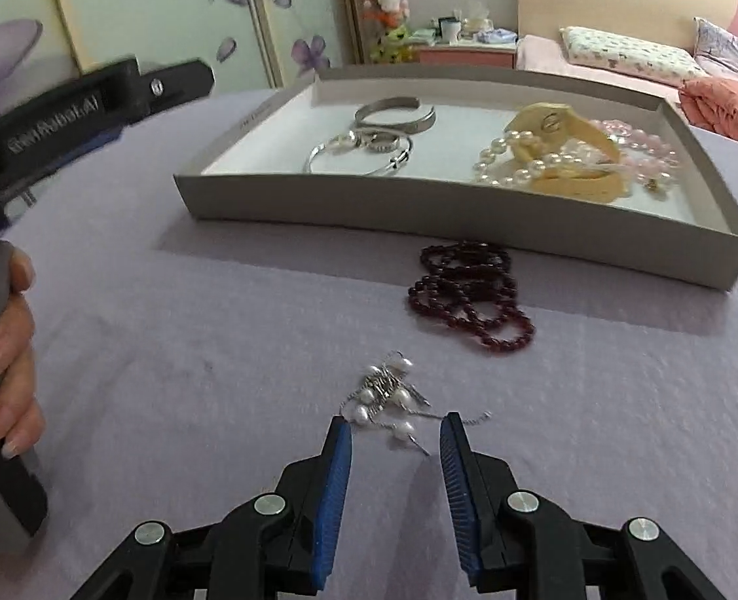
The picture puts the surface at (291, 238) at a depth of 21.8 centimeters.
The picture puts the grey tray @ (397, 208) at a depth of 18.8 centimeters.
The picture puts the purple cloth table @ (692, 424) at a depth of 11.1 centimeters.
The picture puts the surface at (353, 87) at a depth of 34.7 centimeters.
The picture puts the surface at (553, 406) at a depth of 13.0 centimeters.
